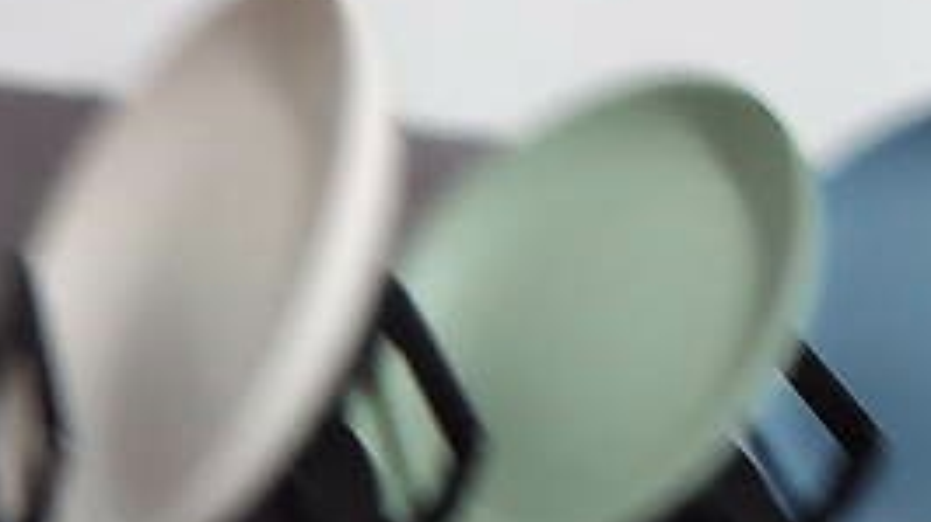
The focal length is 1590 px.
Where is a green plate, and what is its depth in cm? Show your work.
Location: (603, 317)
Endpoints: (365, 468), (813, 193)
Span in the image = sqrt((813 - 365)^2 + (468 - 193)^2) = 526 px
Real span: about 18.5 cm
Depth = focal length * real span / span in the image = 1590 * 18.5 / 526 = 55.9 cm
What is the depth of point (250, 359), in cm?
44.0
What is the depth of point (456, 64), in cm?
87.9
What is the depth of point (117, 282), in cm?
50.5
